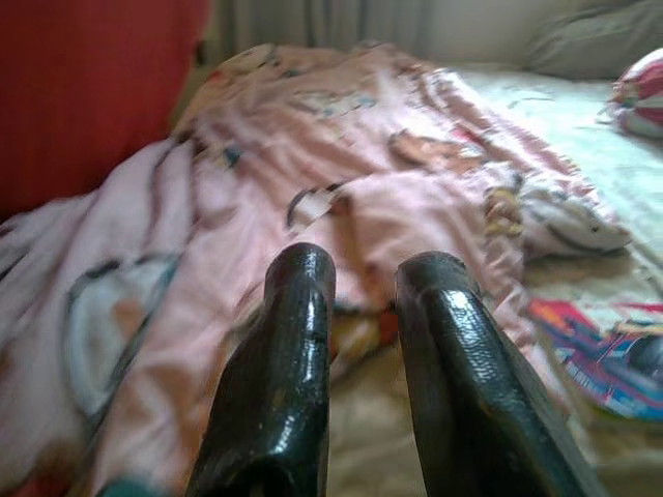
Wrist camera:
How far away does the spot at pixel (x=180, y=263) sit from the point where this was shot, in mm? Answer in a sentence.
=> Seen from the camera, the spot at pixel (x=180, y=263) lies at a depth of 404 mm.
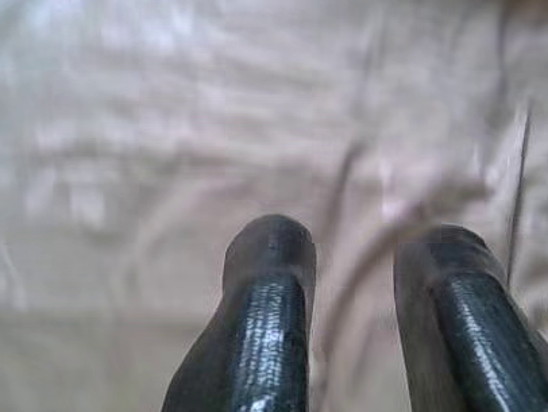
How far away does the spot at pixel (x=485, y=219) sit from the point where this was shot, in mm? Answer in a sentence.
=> Seen from the camera, the spot at pixel (x=485, y=219) lies at a depth of 396 mm.
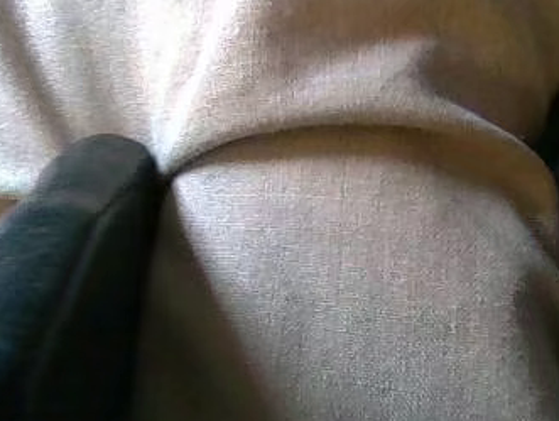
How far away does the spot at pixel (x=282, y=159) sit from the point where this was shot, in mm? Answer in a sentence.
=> Seen from the camera, the spot at pixel (x=282, y=159) lies at a depth of 80 mm.
